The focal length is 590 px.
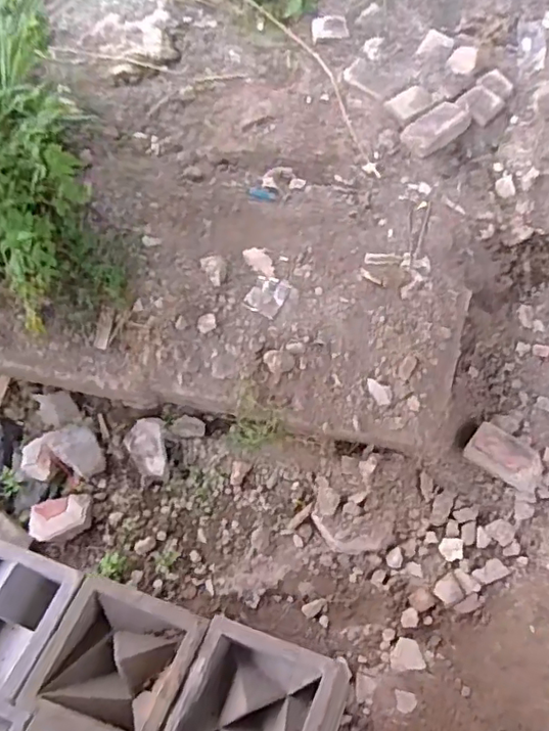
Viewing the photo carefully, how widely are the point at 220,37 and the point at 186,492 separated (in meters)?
1.50

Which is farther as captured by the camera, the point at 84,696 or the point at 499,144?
the point at 499,144

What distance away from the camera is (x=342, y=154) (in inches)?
72.60

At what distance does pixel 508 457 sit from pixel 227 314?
2.585ft

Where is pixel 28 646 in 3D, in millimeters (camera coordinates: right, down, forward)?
(-337, 387, 784)

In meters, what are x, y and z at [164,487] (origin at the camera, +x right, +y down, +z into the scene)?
(-0.293, 0.334, 1.578)

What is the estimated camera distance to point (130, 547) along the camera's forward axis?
4.938 ft

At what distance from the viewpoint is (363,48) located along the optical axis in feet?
6.58

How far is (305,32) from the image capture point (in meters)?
2.10

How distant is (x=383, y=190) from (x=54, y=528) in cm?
125.3

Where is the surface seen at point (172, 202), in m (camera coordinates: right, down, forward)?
(-0.255, -0.399, 1.646)

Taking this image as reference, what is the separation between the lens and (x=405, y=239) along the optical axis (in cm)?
159.5

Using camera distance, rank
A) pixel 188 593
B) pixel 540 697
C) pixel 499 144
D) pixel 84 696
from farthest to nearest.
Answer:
pixel 499 144 > pixel 188 593 > pixel 540 697 > pixel 84 696

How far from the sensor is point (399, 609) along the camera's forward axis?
138.1cm

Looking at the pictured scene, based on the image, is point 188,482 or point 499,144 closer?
point 188,482

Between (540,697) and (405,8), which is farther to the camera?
(405,8)

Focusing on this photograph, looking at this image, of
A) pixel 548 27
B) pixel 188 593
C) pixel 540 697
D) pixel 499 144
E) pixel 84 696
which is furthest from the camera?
pixel 548 27

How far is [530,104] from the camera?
1800 millimetres

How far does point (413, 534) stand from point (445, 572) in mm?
125

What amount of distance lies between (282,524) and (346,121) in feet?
4.03

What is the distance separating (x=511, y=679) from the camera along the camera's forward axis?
4.118 feet

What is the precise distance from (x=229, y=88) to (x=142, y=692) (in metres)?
1.75

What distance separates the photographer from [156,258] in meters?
1.54
